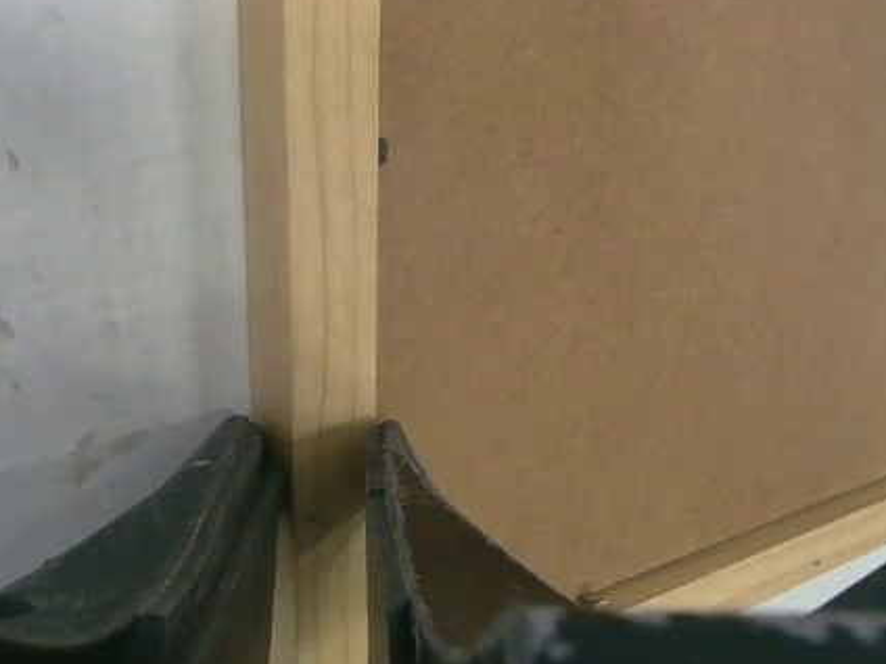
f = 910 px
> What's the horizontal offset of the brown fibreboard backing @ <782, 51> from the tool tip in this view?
Something like 9.6 centimeters to the right.
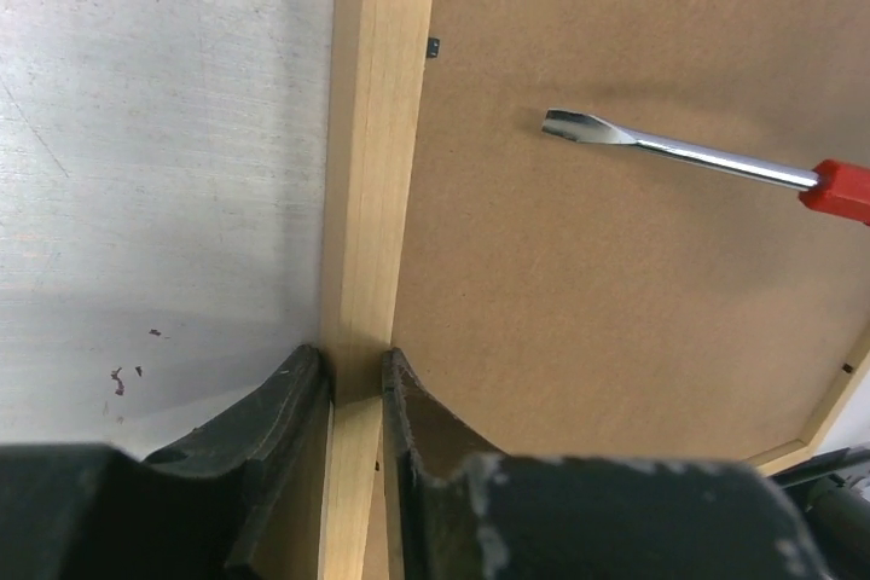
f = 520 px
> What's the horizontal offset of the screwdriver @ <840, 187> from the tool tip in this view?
Something like 11.3 centimeters to the right.
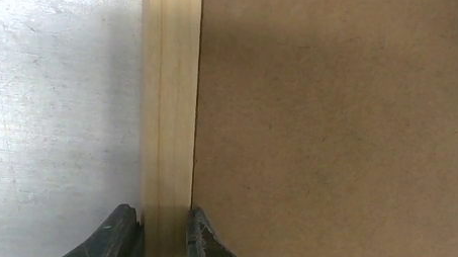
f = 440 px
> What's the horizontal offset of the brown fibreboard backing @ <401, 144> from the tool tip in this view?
Something like 8.9 centimeters to the right.
